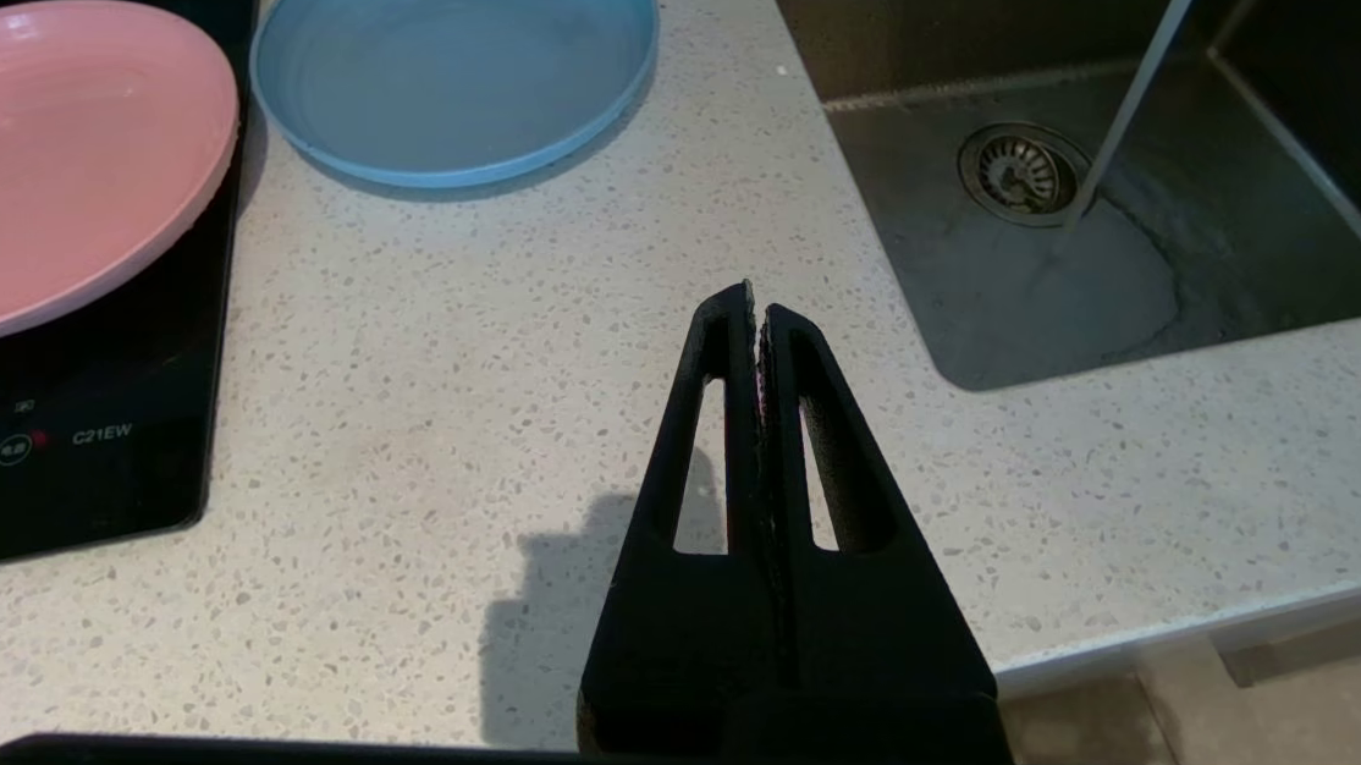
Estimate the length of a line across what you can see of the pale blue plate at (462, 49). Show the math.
Real size ≈ 18.9 cm
Opposite edges: (252, 71), (656, 30)
Apparent size = sqrt((656 - 252)^2 + (71 - 30)^2) = 406 px
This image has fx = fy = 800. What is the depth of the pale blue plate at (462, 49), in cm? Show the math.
Depth = focal length * real size / apparent size = 800 * 18.9 / 406 = 37.2 cm
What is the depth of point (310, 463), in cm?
28.9
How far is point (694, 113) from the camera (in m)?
0.389
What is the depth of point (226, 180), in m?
0.352
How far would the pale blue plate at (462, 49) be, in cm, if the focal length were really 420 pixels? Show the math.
Depth = focal length * real size / apparent size = 420 * 18.9 / 406 = 19.6 cm
